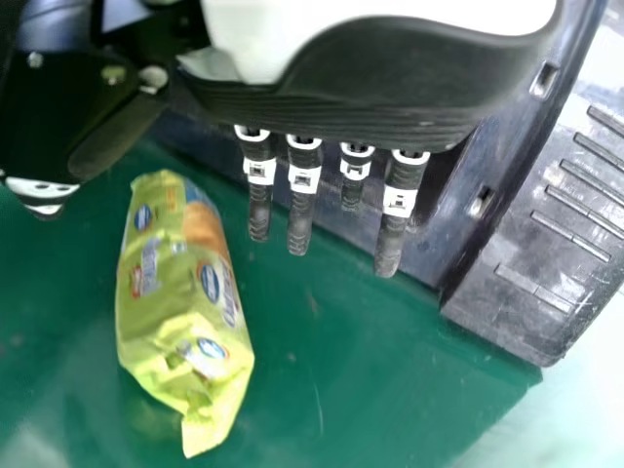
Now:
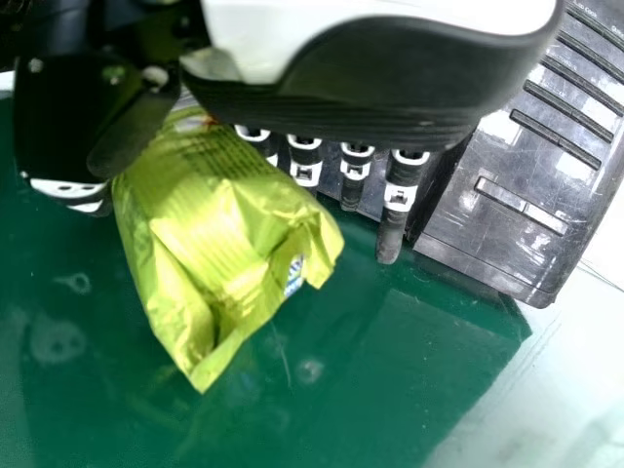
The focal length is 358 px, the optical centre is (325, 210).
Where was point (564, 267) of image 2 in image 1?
[568, 338]
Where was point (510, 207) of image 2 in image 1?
[523, 288]
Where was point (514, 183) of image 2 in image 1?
[529, 269]
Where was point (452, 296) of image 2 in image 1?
[468, 353]
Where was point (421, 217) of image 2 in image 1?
[451, 286]
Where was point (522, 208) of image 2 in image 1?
[533, 290]
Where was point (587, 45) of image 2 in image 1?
[613, 151]
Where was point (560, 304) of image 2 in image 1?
[567, 361]
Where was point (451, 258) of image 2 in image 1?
[471, 324]
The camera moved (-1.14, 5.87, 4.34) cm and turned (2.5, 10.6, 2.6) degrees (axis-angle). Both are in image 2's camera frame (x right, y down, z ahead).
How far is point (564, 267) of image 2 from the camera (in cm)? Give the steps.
Same point in image 1: (568, 338)
Lens distortion: too large to triangulate
Depth: about 18.8 cm
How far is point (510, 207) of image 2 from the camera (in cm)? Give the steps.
Same point in image 1: (523, 288)
Lens distortion: too large to triangulate
Depth: about 18.6 cm
